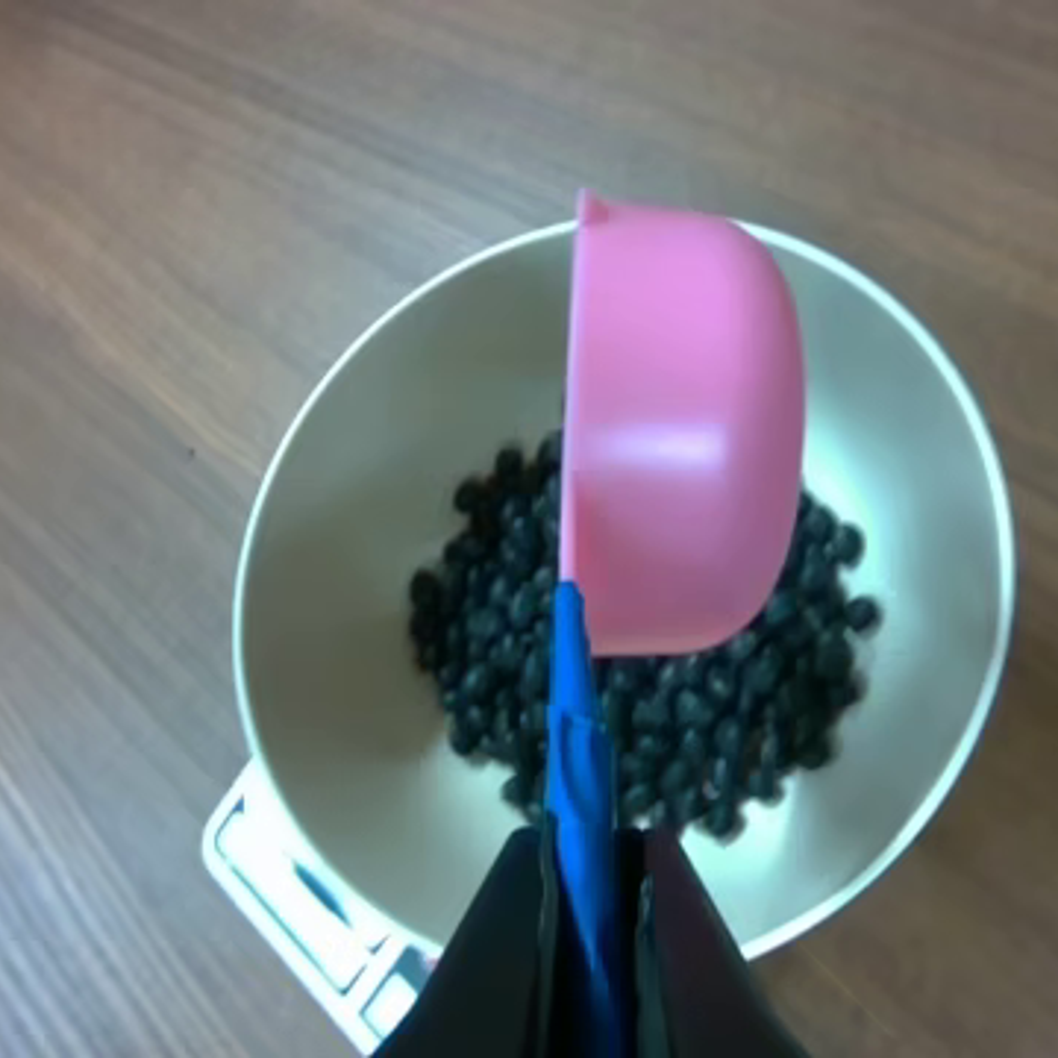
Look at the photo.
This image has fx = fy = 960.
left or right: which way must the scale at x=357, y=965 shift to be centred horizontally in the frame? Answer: Right
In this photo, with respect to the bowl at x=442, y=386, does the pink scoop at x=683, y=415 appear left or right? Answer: Right
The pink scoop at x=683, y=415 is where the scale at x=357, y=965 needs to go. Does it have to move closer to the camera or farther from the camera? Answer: Closer
